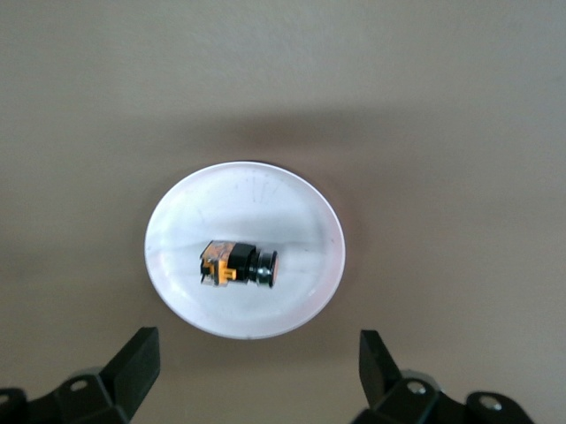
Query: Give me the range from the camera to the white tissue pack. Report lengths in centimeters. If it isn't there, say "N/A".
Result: N/A
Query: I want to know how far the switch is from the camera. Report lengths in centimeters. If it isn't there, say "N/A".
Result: Close to 30.1 cm.
